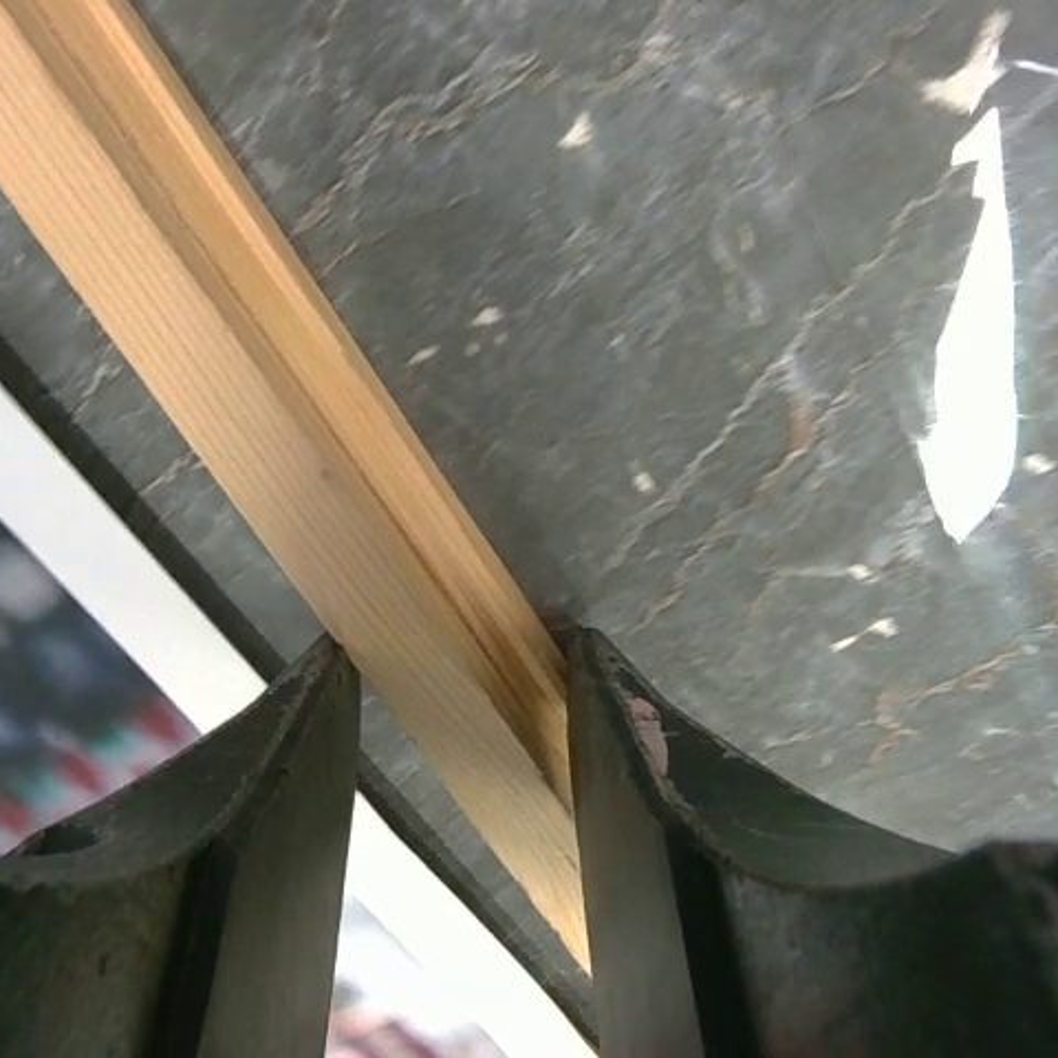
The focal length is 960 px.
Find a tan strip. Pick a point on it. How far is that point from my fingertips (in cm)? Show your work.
Where the fingertips would meet: at (460, 651), depth ~ 14.9 cm
Tan strip: at (47, 71), depth ~ 11.3 cm
Forward = object depth - fingertip depth = 11.3 - 14.9 = -3.6 cm
Right of the fingertips ~ -4.9 cm
Down from the fingertips ~ -7.4 cm
Straight-line distance = sqrt(forward**2 + right**2 + down**2) = sqrt((-3.6)**2 + (-4.9)**2 + (-7.4)**2) = 9.6 cm
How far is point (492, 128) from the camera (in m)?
0.121
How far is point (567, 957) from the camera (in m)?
0.178
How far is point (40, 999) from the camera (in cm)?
4.5
